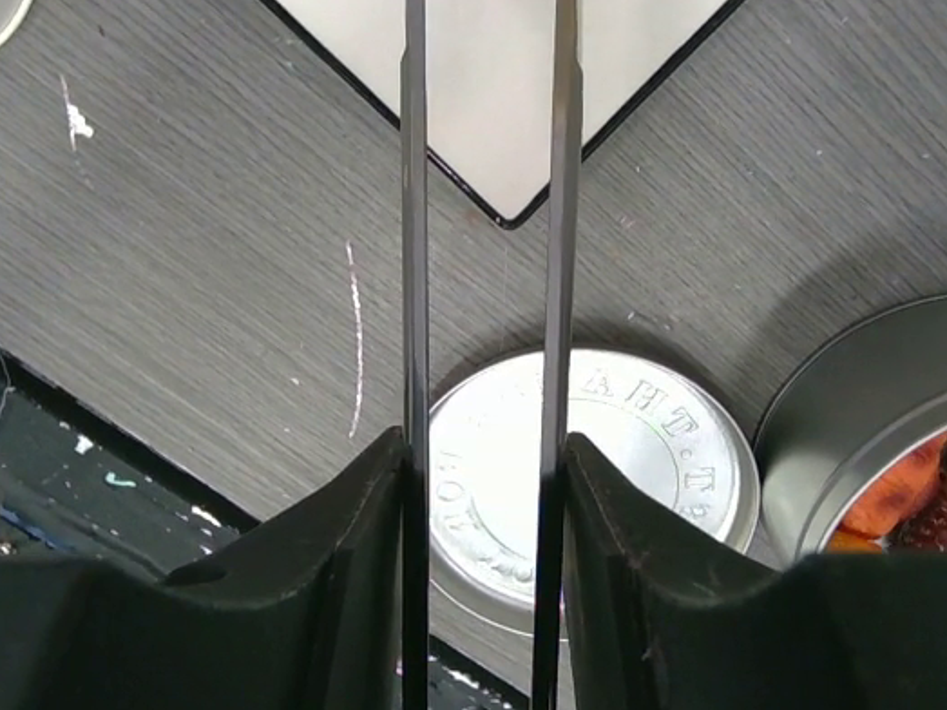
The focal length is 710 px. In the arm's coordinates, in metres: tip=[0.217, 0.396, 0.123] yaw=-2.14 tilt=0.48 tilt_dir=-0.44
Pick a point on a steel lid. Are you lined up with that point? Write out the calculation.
Steel lid: at (660, 428)
Where the gripper would land: (509, 289)
Offset right in the picture: about 0.058 m
Offset up in the picture: about -0.053 m
Picture right, in the arm's axes = (cos(yaw), sin(yaw)) = (cos(-2.14), sin(-2.14)) = (-0.539, -0.842)
Picture up, in the arm's axes = (-sin(yaw), cos(yaw)) = (0.842, -0.539)
Move = offset right * picture right + offset up * picture up = 0.058 * (-0.539, -0.842) + (-0.053) * (0.842, -0.539) = (-0.076, -0.020) m
Target = tip + move = (0.217, 0.396) + (-0.076, -0.020) = (0.141, 0.376) m
Distance to move = sqrt((-0.076)^2 + (-0.020)^2) = 0.079 m
Lined up (within 0.02 m)? 0.079 >= 0.02, so no
